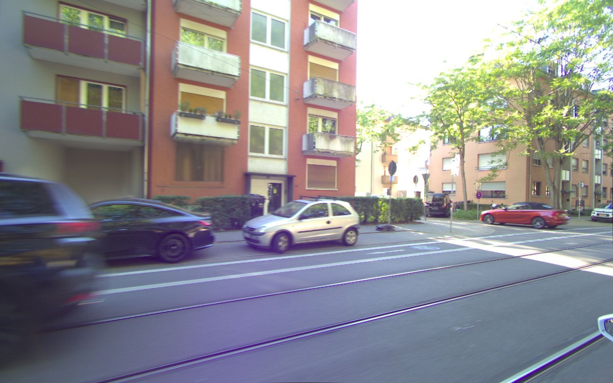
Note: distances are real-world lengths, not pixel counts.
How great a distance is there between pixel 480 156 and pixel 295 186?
25.6 meters

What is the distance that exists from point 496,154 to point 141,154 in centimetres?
3246

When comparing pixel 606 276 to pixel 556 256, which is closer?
pixel 606 276

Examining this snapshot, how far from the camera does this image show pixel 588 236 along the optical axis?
12531 mm

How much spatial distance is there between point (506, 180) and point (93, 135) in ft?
111

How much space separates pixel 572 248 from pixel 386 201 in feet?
26.6

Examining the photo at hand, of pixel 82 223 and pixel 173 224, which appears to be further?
pixel 173 224

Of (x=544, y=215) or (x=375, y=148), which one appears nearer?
(x=544, y=215)

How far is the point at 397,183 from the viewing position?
151 ft

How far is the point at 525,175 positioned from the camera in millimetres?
30123

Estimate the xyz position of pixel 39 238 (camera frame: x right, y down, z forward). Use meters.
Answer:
(-2.40, 0.38, 2.80)

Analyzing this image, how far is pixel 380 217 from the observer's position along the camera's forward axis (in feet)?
54.2

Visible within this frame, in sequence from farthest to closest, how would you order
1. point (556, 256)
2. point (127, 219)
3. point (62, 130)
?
point (62, 130)
point (556, 256)
point (127, 219)

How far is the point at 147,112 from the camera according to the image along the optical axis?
43.5 feet

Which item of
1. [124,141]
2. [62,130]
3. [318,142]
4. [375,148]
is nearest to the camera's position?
[62,130]

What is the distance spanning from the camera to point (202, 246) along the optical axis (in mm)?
7868

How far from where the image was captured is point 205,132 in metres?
13.4

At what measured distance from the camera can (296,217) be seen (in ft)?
29.7

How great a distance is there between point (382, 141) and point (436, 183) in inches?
320

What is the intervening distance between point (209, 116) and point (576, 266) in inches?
508

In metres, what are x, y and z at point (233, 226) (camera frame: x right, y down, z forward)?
(-2.92, 1.22, 12.26)

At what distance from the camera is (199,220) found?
25.4 feet

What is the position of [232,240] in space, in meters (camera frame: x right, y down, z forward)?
(-2.39, 1.39, 9.78)
